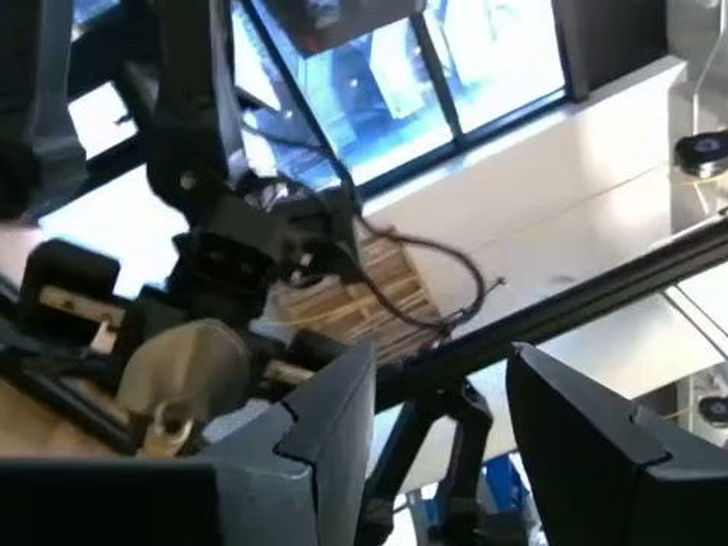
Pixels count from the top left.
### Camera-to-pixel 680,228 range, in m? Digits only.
3.26

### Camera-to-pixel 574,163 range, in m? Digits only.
3.11

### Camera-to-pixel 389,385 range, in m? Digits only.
0.51

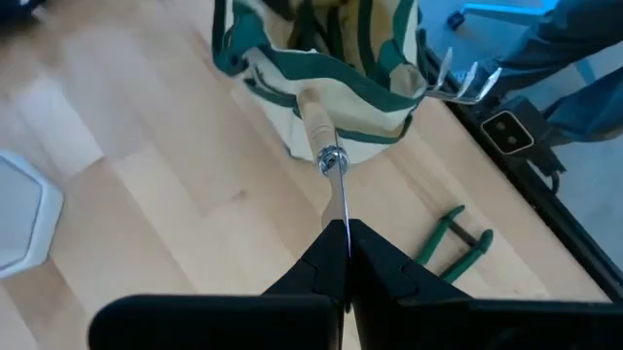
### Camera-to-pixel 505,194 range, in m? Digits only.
0.34

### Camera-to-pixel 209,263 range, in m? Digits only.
0.31

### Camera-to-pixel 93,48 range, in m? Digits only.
0.34

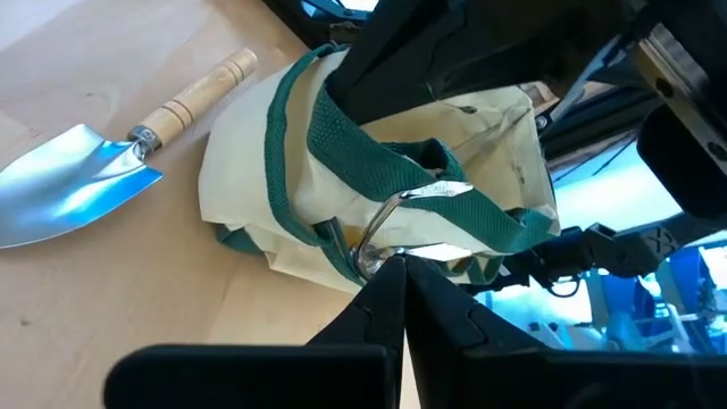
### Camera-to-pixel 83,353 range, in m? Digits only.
0.15

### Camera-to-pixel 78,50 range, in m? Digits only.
0.19

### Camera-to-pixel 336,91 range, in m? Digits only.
0.11

